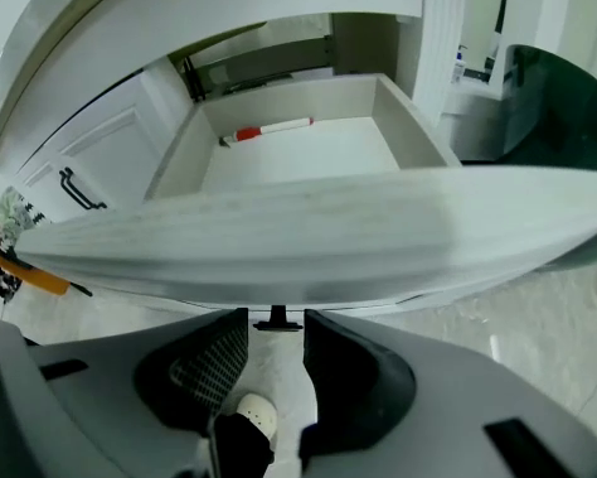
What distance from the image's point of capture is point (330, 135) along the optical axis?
0.222m

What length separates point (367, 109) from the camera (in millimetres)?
216

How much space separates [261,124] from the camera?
0.760 feet

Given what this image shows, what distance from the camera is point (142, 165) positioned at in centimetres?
22.9

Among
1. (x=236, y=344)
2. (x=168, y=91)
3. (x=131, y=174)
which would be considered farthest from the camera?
(x=131, y=174)

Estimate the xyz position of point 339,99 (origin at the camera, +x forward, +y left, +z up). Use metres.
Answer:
(0.205, -0.056, 0.178)

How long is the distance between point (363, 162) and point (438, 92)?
0.124 meters

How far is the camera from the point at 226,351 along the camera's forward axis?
0.291 ft

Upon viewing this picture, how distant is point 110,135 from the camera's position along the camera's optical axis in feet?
0.568

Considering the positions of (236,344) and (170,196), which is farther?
(170,196)

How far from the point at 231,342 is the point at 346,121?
27.4 cm

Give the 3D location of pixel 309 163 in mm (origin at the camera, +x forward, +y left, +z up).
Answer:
(210, -13, 87)

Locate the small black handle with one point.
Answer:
[276,323]

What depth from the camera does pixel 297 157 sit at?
215 mm

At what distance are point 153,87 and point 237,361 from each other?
28.6 centimetres

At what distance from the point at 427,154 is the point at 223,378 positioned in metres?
0.216

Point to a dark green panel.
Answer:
(583, 143)

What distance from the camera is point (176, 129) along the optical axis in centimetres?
19.4

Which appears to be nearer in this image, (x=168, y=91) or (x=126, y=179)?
(x=168, y=91)
